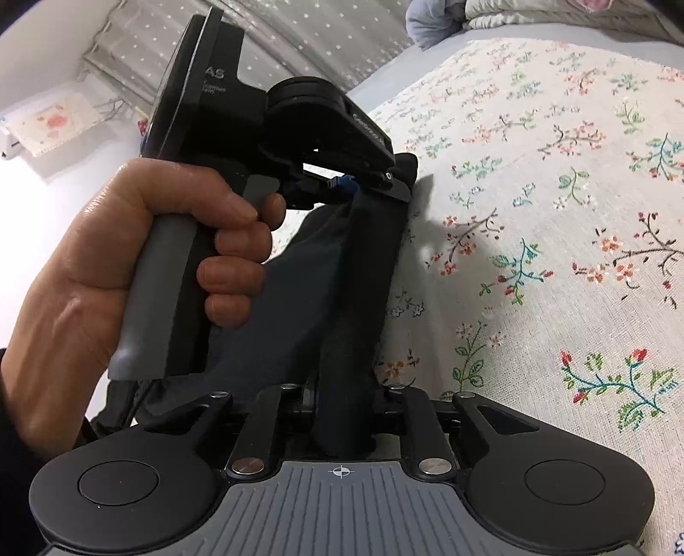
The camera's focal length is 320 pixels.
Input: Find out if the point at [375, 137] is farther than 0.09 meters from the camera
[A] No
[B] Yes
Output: B
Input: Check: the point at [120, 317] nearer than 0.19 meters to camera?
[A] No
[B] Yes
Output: B
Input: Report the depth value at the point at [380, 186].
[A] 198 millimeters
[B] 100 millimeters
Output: A
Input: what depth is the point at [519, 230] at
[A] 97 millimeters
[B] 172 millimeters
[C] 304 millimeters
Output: B
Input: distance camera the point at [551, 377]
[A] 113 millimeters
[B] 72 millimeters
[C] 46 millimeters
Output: A
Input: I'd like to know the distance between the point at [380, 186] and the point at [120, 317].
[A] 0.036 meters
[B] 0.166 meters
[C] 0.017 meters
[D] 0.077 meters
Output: B
